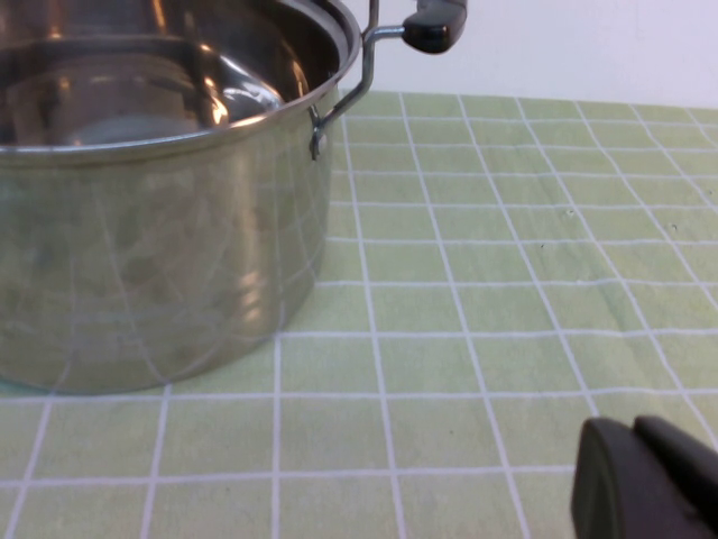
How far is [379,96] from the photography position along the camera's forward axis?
1.798 feet

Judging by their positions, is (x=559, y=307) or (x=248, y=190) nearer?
(x=248, y=190)

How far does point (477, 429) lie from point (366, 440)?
0.051 meters

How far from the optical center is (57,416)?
290 mm

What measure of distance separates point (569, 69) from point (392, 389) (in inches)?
14.11

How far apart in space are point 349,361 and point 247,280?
7.0 centimetres

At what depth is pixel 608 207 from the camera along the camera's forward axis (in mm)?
458

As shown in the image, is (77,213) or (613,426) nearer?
(613,426)

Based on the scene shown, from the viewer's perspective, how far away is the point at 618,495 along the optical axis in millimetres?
90

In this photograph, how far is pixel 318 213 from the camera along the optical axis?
1.047 ft

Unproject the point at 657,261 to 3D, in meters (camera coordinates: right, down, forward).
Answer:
(0.183, -0.014, 0.418)

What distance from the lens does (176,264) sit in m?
0.262

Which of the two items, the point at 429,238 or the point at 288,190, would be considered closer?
the point at 288,190

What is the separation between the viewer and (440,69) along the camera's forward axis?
54.9 cm

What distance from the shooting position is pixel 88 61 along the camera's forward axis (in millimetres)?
394

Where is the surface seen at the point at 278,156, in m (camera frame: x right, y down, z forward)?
(-0.030, -0.049, 0.262)

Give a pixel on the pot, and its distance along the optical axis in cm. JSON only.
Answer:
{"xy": [147, 212], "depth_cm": 24.1}

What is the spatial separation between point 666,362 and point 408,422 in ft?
0.477
